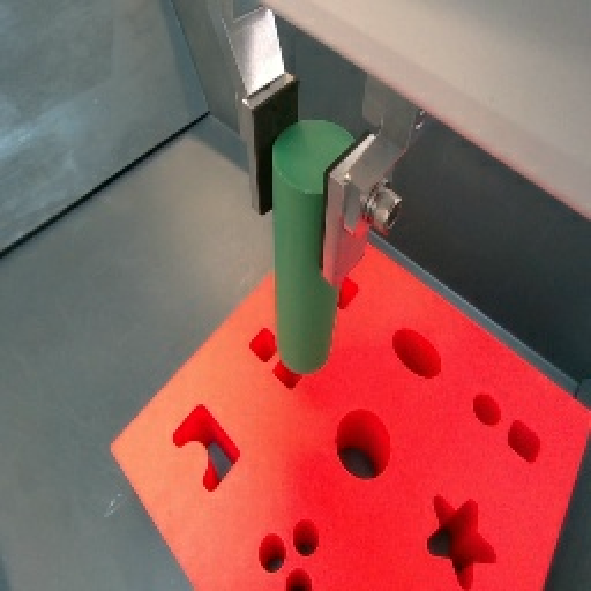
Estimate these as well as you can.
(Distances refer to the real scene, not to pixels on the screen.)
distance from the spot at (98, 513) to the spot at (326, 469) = 17.1 cm
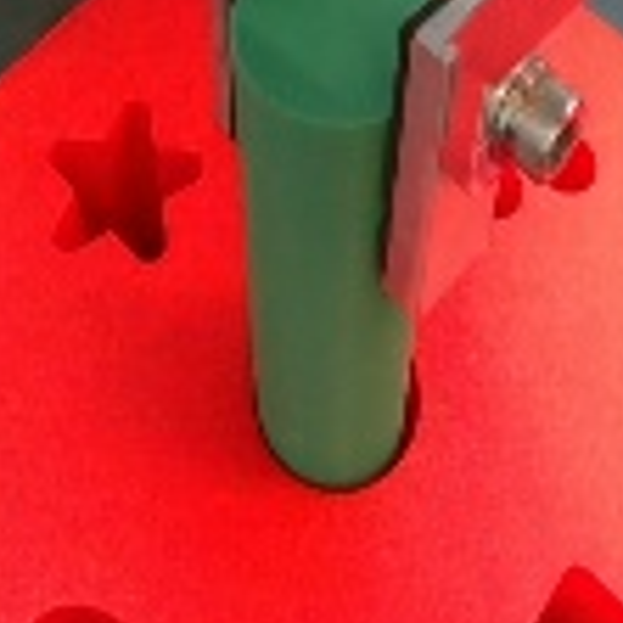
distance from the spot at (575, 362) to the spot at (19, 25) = 17.1 cm
